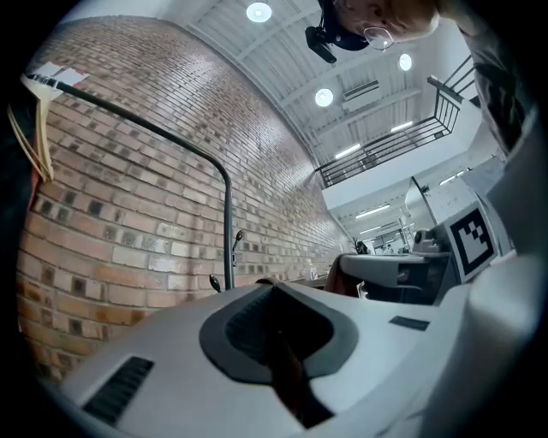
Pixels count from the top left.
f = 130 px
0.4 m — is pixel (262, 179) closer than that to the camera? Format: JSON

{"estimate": false}

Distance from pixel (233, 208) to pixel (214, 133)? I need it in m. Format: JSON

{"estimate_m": 0.562}

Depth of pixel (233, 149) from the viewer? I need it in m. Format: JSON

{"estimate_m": 0.883}

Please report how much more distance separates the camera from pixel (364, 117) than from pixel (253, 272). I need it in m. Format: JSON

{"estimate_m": 3.087}

